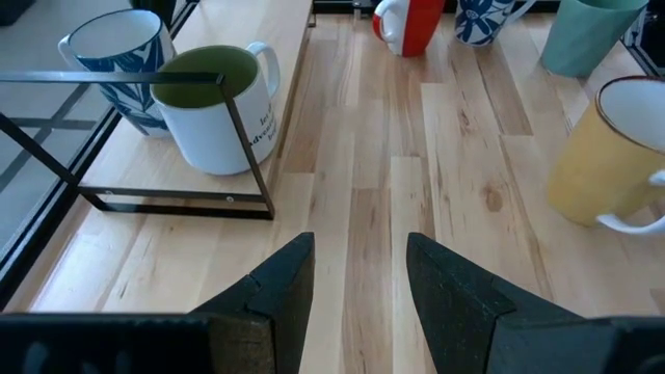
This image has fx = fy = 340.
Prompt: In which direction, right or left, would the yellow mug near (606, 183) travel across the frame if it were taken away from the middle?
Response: right

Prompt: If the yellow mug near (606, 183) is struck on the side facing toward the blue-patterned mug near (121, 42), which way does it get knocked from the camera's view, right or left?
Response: right

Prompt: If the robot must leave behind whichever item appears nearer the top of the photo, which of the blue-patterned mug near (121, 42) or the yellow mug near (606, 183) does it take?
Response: the yellow mug

